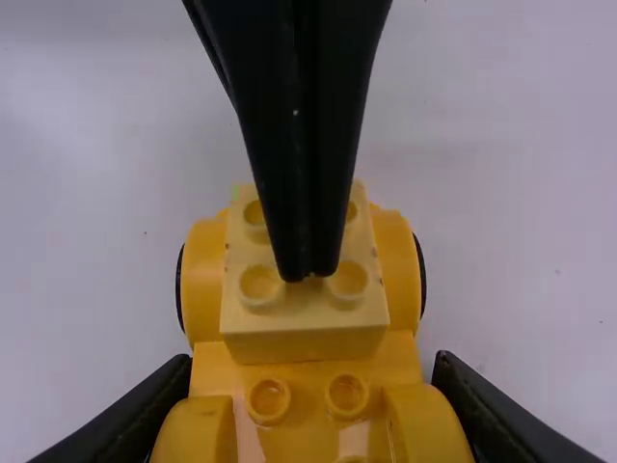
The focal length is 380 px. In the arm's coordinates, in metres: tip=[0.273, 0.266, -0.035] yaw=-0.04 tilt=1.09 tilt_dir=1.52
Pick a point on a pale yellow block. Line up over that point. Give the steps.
Pale yellow block: at (304, 307)
Where the gripper would land: (312, 374)
Gap right in the image ≈ -0.002 m
Gap up in the image ≈ 0.003 m
Image right, in the arm's axes = (cos(yaw), sin(yaw)) = (cos(-0.04), sin(-0.04)) = (0.999, -0.040)
Image up, in the arm's axes = (-sin(yaw), cos(yaw)) = (0.040, 0.999)
Move = gap right · image right + gap up · image up = -0.002 · (0.999, -0.040) + 0.003 · (0.040, 0.999) = (-0.002, 0.003) m
Goal = tip + move = (0.273, 0.266) + (-0.002, 0.003) = (0.271, 0.269) m
Length of the move = √((-0.002)² + 0.003²) = 0.004 m
Lined up before moving (within 0.02 m)? 0.004 < 0.02, so yes
